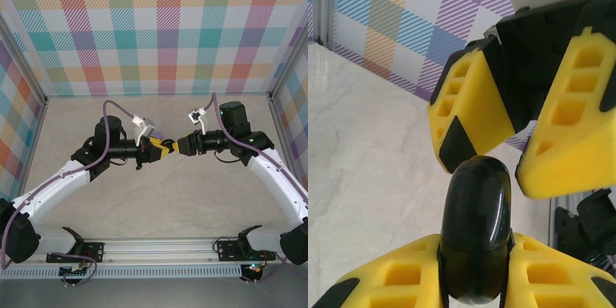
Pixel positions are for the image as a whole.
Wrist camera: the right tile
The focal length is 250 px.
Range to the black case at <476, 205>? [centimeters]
6.9

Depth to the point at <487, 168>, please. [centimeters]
7.4

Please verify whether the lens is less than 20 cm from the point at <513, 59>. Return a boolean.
True

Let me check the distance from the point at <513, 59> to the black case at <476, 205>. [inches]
4.3

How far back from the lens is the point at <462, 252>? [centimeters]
6.6

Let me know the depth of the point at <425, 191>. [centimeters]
46.8

